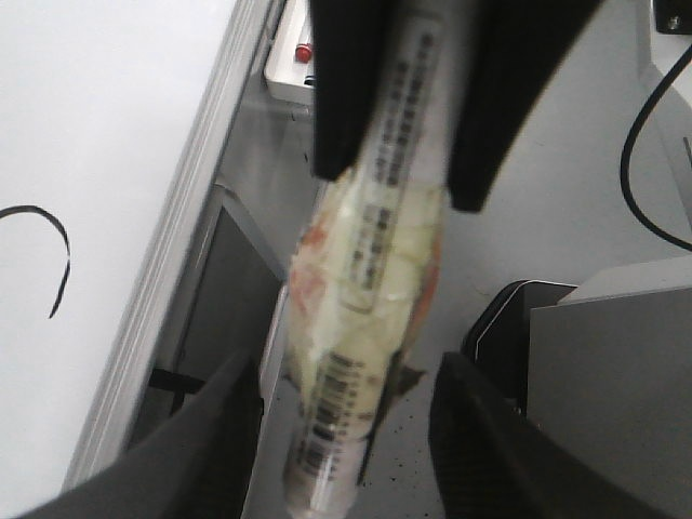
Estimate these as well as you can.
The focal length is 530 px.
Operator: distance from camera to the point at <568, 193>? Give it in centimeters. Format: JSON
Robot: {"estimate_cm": 116.0}
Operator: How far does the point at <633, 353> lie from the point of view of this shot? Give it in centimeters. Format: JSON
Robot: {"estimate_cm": 60.1}
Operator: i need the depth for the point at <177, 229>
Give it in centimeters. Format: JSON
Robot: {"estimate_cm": 25.9}
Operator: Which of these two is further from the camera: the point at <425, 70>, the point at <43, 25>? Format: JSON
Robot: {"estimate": "point at <43, 25>"}
